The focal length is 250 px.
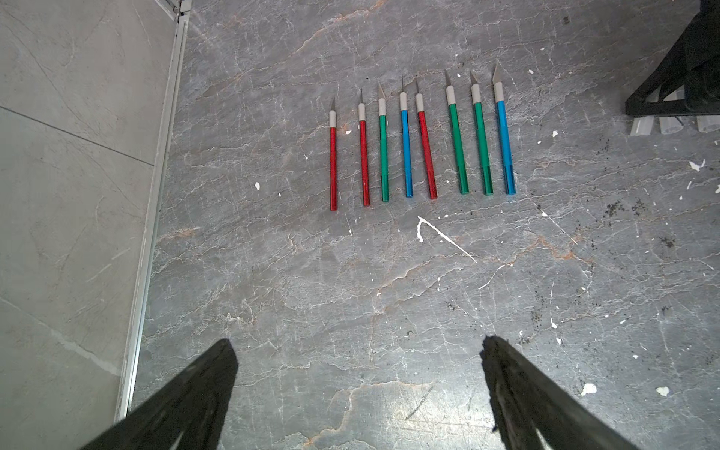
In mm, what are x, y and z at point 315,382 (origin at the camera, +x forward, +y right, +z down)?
(261, -45, 162)

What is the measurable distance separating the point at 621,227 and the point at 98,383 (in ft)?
2.066

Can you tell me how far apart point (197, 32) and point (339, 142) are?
0.990 ft

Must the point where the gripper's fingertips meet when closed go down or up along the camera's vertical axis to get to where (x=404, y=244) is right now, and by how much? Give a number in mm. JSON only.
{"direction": "up", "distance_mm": 22}

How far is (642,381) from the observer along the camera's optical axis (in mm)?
206

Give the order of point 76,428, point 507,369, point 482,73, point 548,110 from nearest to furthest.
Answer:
point 507,369
point 548,110
point 482,73
point 76,428

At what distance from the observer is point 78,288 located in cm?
32.2

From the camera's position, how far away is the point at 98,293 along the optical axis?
34.2 cm

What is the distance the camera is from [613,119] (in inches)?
9.58

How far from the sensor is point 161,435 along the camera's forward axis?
6.2 cm

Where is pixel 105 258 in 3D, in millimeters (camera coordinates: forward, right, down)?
(351, -354, 58)

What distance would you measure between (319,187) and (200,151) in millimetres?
184

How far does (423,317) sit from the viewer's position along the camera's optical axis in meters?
0.249

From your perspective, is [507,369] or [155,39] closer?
[507,369]

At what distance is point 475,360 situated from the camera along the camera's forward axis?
0.766 ft

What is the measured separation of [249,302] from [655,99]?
17.07 inches

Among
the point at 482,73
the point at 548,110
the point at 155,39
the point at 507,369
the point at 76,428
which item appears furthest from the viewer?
the point at 155,39

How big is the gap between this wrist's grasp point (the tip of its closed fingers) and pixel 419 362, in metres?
0.179

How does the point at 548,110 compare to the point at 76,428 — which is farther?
the point at 76,428

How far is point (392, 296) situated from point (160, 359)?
291 millimetres

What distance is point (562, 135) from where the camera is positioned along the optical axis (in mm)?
251

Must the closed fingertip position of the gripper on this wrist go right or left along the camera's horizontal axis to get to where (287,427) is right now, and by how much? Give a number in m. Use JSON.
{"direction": "left", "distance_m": 0.075}

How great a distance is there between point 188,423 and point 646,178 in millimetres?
359

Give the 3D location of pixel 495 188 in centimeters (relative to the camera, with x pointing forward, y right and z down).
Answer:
(25.6, 13.8, -2.5)

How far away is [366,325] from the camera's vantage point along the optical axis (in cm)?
26.0

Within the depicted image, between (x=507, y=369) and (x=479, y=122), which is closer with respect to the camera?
(x=507, y=369)

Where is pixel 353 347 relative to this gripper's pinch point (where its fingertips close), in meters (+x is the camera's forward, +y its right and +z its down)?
(0.164, -0.006, 0.076)
